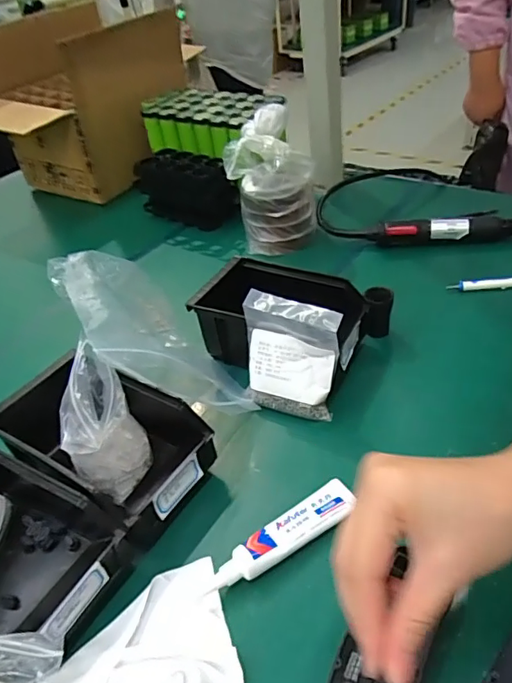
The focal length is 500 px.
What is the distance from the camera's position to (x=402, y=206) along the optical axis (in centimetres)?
80.1

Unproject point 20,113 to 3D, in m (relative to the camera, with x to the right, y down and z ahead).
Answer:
(-0.381, -0.372, 0.869)

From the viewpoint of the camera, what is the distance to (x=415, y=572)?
0.758ft

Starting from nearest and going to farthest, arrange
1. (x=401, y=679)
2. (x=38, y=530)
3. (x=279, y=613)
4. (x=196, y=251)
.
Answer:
(x=401, y=679) < (x=279, y=613) < (x=38, y=530) < (x=196, y=251)

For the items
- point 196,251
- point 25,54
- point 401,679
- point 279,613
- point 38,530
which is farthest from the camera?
point 25,54

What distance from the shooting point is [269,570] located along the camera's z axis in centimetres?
37.2

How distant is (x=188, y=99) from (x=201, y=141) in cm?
11.9

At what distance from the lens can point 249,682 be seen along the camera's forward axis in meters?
0.318

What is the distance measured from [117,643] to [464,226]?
0.636 metres

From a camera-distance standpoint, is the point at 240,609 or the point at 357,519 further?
the point at 240,609

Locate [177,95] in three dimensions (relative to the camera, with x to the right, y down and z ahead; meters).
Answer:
(-0.135, -0.437, 0.923)

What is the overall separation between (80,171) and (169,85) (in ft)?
0.825

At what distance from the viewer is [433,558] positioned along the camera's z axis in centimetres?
23.0

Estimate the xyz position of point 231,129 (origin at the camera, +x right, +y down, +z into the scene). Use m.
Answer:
(-0.033, -0.330, 0.800)

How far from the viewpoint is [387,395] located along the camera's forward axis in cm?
51.1

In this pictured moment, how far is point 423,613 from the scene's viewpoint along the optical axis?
22.8 centimetres

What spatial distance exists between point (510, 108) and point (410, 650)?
1110 mm

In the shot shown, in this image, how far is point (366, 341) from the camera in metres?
0.569

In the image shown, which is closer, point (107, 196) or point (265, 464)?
point (265, 464)

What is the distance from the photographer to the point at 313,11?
2.577 ft

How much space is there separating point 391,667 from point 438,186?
796 millimetres

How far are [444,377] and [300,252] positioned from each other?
11.99 inches
